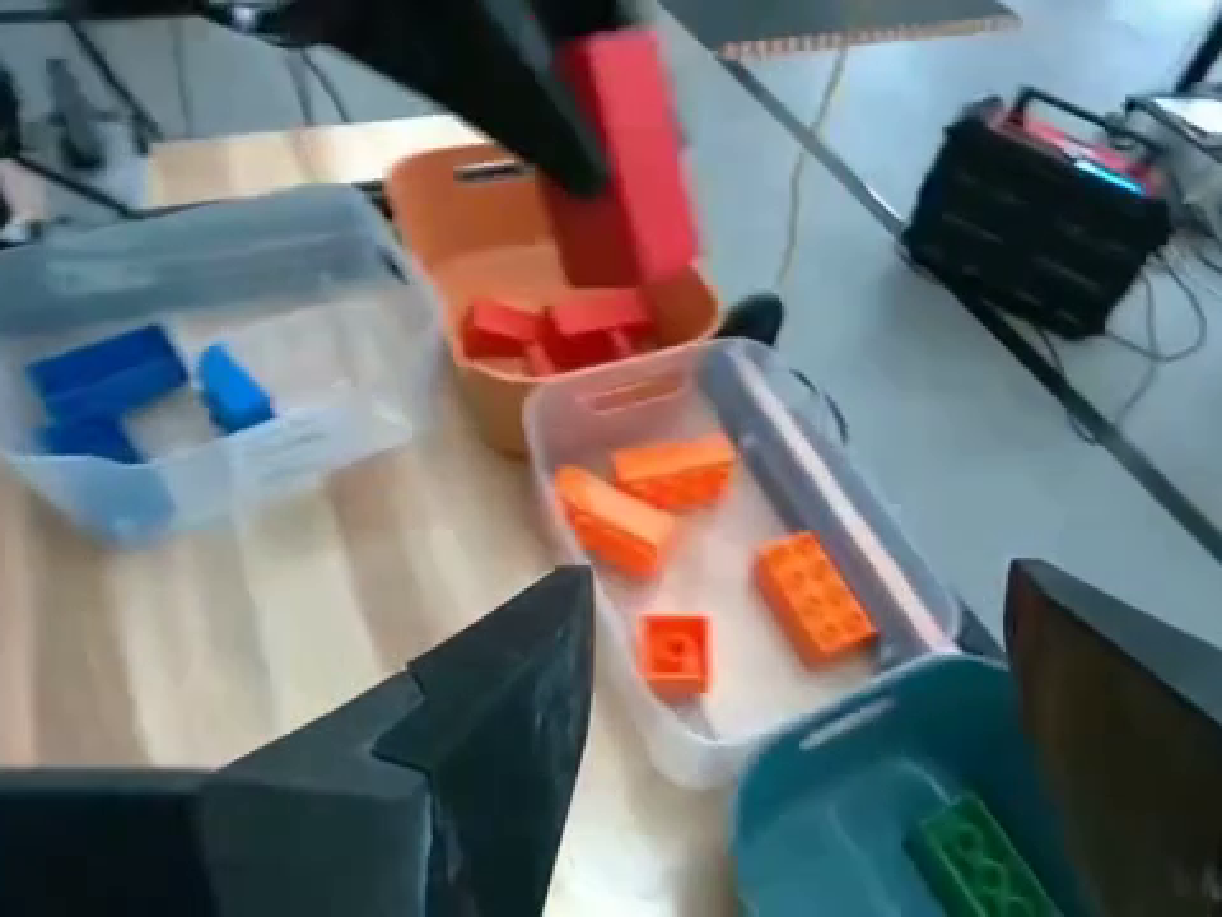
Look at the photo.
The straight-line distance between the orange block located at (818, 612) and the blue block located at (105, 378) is fifteen inches.
